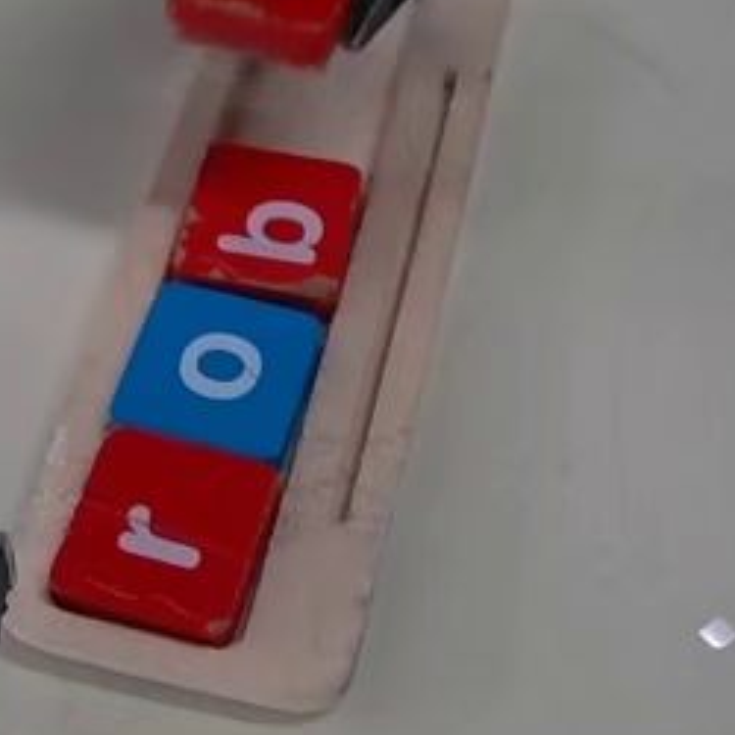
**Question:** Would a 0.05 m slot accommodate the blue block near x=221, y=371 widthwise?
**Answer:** Yes.

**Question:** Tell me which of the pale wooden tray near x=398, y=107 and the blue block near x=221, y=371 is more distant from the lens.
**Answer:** The pale wooden tray.

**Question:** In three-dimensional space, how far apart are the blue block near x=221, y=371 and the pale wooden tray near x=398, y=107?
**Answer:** ~0.074 m.

